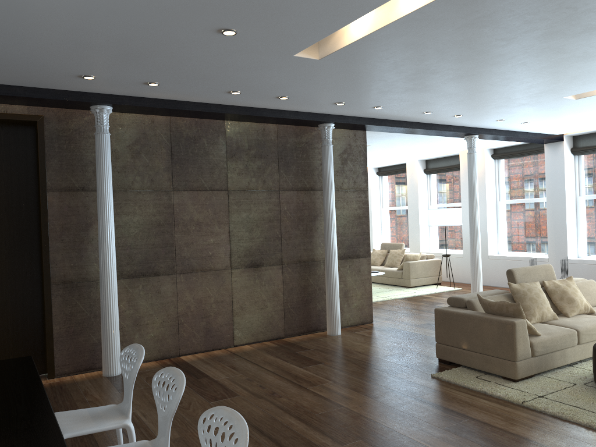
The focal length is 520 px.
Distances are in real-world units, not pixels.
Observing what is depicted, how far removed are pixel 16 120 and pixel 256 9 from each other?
333 cm

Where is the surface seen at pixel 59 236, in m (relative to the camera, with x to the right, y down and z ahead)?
(-2.57, 0.14, 5.56)

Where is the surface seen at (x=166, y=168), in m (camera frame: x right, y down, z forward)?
(-1.57, -0.66, 6.18)

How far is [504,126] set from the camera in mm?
8437

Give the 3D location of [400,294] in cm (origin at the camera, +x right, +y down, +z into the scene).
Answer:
(207, 143, 1044)

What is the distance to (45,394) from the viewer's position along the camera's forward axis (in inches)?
106

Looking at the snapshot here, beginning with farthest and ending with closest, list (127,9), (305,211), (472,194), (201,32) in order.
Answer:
(472,194)
(305,211)
(201,32)
(127,9)

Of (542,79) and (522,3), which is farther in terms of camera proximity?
(542,79)

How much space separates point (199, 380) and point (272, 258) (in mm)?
2108

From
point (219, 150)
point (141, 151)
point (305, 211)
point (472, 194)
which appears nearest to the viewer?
point (141, 151)

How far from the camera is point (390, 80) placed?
5.30 metres

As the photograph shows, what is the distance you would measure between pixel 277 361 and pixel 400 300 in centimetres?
453

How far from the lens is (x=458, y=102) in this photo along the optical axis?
646 centimetres

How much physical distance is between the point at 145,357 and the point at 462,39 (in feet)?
15.5

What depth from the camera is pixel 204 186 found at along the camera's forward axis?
253 inches

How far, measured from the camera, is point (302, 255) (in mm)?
7162

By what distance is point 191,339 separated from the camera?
20.7 ft

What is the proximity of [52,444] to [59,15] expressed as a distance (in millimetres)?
2676

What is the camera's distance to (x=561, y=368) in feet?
16.9

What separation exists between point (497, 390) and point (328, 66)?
129 inches

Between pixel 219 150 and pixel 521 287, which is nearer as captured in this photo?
pixel 521 287

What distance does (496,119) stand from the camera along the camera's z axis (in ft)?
25.4

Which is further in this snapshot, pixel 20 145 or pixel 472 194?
pixel 472 194
